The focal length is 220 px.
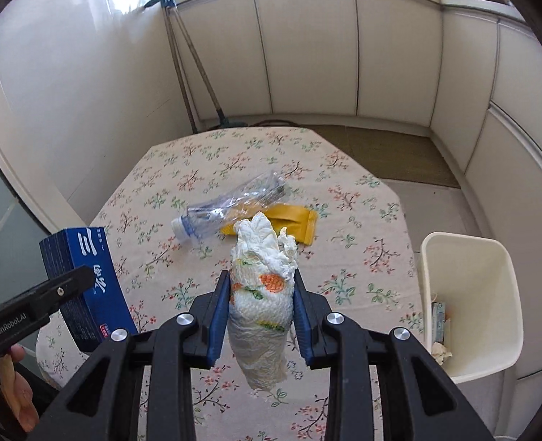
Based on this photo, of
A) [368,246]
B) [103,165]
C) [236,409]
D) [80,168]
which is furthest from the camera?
[103,165]

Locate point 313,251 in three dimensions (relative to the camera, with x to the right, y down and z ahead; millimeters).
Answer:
(56, 41, 289)

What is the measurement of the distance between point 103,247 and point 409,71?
113.6cm

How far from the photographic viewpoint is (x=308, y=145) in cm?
45.0

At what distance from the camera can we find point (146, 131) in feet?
2.29

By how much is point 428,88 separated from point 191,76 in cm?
111.9

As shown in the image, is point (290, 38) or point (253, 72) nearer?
point (290, 38)

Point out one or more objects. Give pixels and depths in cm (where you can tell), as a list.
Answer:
- white bin (470, 302)
- yellow wrapper (293, 219): 30.9 cm
- crumpled paper towel (260, 302): 9.6 cm
- crushed clear plastic bottle (228, 208)
- brown mat (383, 153): 84.3 cm

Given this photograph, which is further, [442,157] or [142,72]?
[442,157]

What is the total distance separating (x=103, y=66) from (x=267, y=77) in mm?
678

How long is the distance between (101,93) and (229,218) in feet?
2.04

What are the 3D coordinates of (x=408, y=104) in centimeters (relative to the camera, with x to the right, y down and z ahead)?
(64.7, -54.1, 79.0)

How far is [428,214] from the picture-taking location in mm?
619

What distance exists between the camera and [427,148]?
850 mm

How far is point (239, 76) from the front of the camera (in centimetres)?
85.1

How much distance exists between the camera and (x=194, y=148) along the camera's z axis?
0.48m

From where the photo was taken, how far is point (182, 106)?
88.1 centimetres

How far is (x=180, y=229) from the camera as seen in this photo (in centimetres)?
29.6
